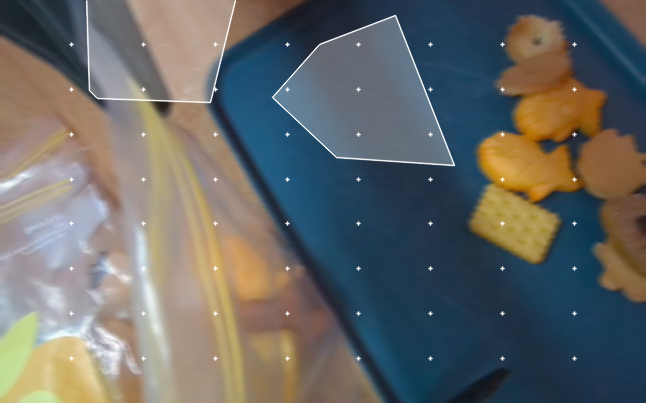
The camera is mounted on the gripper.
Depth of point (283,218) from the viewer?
27.4cm.
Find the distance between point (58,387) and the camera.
19.6cm.
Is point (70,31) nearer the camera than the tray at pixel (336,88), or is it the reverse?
Point (70,31).
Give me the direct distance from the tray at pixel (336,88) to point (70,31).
22.5cm.
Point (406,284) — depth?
26.5cm.
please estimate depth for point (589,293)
27.0cm.
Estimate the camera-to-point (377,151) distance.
29.4cm.
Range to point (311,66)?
31.4cm.
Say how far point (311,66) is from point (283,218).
11.1cm.
